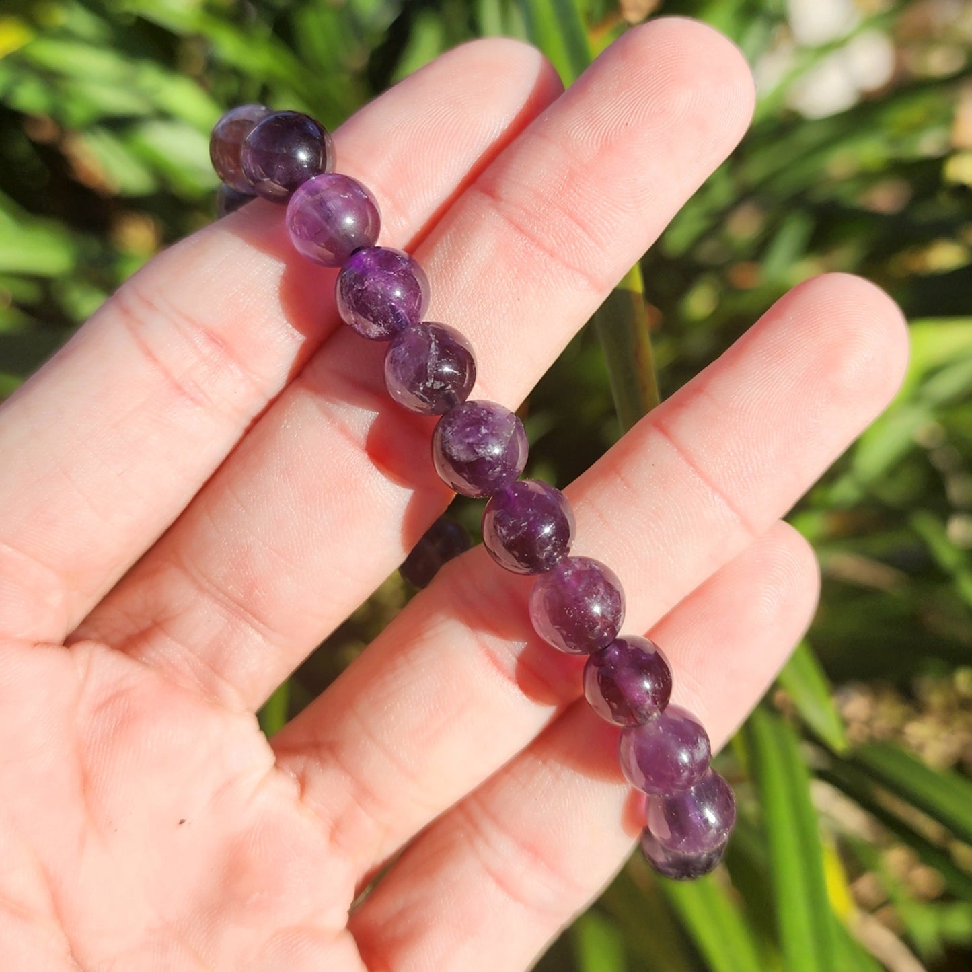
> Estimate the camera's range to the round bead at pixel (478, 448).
0.110 meters
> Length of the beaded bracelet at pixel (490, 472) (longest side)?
0.074 meters
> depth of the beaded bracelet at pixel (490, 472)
0.111 meters
